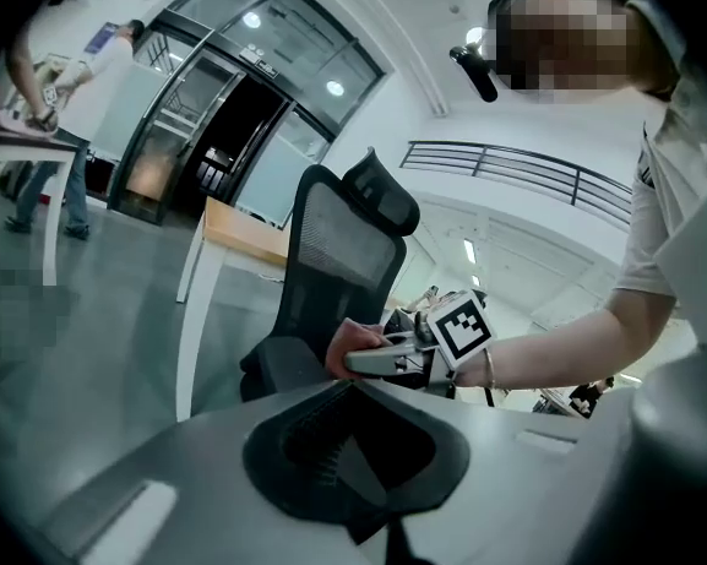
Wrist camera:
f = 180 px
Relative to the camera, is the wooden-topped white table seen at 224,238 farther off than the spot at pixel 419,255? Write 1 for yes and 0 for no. 0
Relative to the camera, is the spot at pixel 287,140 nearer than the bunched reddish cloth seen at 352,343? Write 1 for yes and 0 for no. 0
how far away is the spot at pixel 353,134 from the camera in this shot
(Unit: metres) 2.647 m
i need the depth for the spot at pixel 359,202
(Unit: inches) 20.4 in
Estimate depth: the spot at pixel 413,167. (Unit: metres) 3.266 m
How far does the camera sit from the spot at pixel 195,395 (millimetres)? 566 mm
